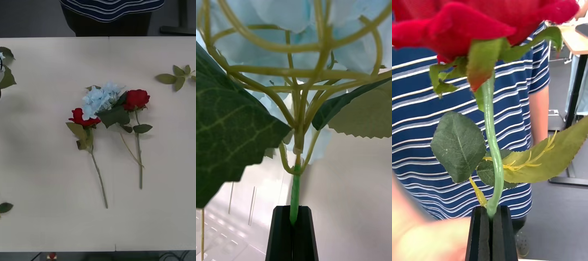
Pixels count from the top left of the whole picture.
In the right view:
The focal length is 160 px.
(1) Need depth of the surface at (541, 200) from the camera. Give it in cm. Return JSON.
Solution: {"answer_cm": 127.0}
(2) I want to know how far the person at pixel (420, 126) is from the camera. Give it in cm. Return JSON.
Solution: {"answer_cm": 25.9}
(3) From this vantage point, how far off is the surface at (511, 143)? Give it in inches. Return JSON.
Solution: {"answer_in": 13.3}
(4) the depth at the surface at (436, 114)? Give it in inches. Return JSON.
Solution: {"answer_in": 10.1}
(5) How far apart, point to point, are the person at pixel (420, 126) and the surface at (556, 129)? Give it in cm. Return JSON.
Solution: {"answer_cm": 183.8}
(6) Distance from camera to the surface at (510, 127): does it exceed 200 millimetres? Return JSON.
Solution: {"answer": true}
